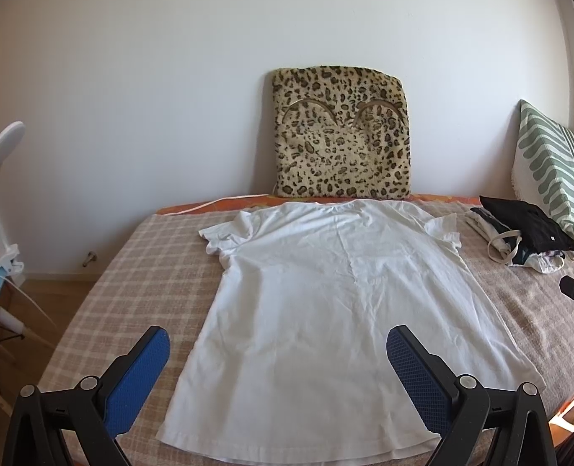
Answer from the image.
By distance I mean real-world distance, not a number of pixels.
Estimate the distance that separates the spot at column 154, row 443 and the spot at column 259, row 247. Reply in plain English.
distance from the spot at column 154, row 443 to the spot at column 259, row 247 is roughly 13.3 in

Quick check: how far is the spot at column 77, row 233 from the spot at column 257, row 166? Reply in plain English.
The real-world distance between the spot at column 77, row 233 and the spot at column 257, row 166 is approximately 31.4 in.

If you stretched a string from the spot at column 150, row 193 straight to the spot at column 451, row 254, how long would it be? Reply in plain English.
The straight-line distance between the spot at column 150, row 193 and the spot at column 451, row 254 is 32.8 in.

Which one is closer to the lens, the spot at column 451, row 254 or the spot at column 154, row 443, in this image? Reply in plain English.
In the depth comparison of the spot at column 451, row 254 and the spot at column 154, row 443, the closer one is the spot at column 154, row 443.

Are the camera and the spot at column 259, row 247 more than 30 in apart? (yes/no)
no

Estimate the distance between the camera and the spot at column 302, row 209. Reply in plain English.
Measured from the camera, the spot at column 302, row 209 is 22.2 in away.

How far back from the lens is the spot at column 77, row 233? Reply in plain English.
The camera is separated from the spot at column 77, row 233 by 31.6 in.

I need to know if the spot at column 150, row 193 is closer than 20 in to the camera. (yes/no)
no

